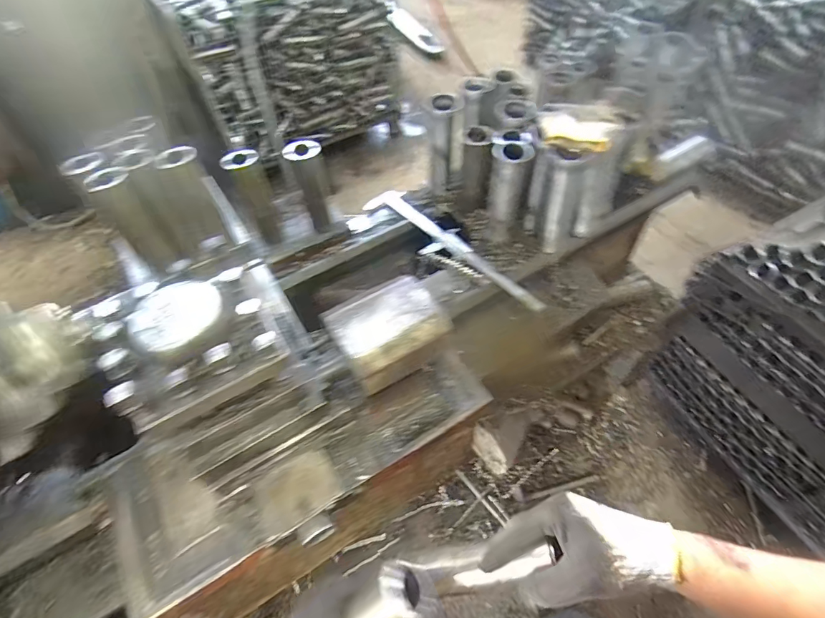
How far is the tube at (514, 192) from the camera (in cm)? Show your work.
Opposite edges: (514, 141), (504, 242)
True size ≈ 17.0 cm
Apparent size = √((514 - 504)² + (242 - 141)²) = 101 px
Focal length ≈ 440 px
Distance = focal length × true size / apparent size = 440 × 17.0 / 101 = 74.1 cm
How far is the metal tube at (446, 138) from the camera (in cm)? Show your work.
Opposite edges: (443, 93), (443, 194)
True size ≈ 19.1 cm
Apparent size = 194 - 93 = 101 px
Distance = focal length × true size / apparent size = 440 × 19.1 / 101 = 83.2 cm
